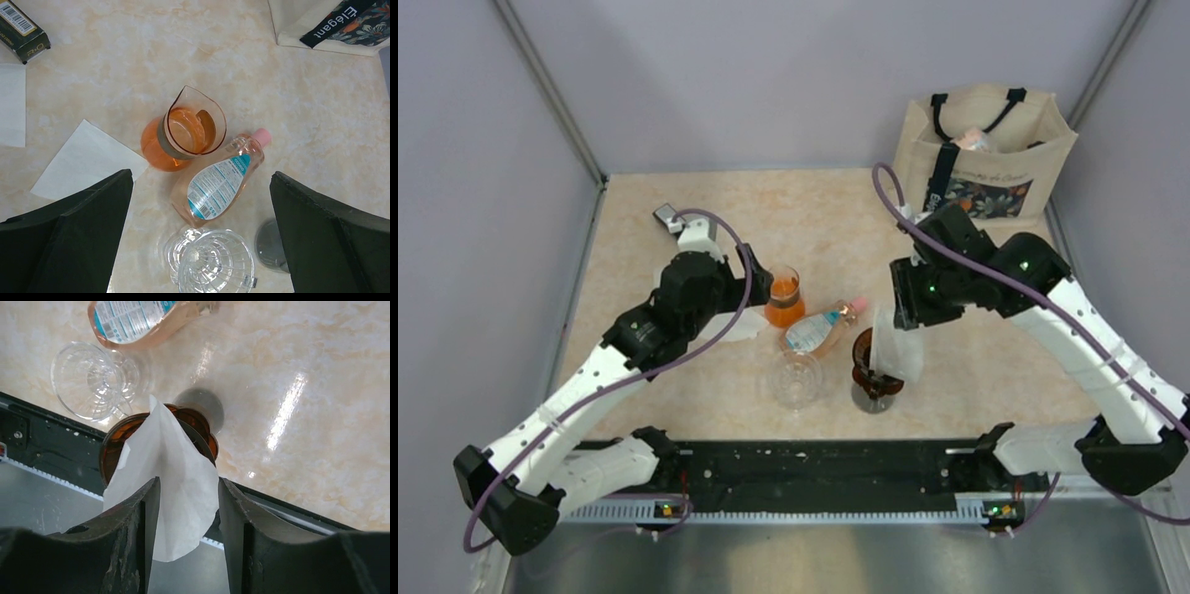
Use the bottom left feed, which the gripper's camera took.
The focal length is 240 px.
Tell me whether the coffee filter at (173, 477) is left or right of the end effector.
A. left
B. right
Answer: A
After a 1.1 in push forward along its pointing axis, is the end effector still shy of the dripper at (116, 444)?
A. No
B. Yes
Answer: B
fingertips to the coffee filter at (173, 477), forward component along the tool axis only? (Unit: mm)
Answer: 17 mm
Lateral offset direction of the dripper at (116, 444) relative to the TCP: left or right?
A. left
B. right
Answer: A
